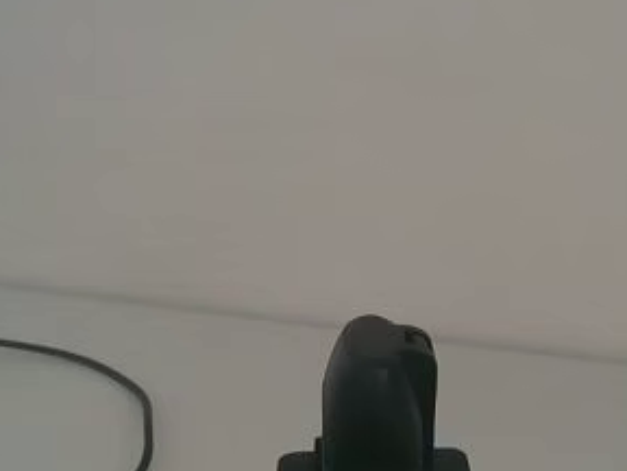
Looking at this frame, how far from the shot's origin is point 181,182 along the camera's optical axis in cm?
58.7

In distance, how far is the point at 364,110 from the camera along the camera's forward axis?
0.54 metres

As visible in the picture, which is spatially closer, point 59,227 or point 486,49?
point 486,49

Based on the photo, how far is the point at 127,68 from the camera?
0.56 metres

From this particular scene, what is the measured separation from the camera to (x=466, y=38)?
508 mm

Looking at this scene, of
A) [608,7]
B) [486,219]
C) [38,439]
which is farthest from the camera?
[486,219]

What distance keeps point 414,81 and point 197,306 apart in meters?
0.21

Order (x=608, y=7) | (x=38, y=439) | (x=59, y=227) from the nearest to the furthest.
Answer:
(x=38, y=439), (x=608, y=7), (x=59, y=227)

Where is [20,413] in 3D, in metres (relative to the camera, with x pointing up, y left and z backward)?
(-0.091, 0.150, -0.435)

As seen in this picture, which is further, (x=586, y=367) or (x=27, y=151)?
(x=27, y=151)

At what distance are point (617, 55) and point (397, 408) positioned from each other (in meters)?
0.40

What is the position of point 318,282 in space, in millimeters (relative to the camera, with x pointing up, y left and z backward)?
(-33, -4, -591)

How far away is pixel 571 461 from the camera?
0.40m

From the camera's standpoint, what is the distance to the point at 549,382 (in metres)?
0.47

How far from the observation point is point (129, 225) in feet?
2.00

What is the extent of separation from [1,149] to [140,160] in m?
0.10

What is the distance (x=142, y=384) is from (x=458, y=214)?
0.739ft

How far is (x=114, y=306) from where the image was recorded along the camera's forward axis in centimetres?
57.8

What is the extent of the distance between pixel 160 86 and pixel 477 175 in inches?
8.29

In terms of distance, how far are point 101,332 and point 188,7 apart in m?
0.21

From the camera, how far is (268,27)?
0.53m

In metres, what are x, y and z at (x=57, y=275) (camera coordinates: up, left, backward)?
(-0.031, 0.189, -0.640)

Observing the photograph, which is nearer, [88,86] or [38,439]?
[38,439]
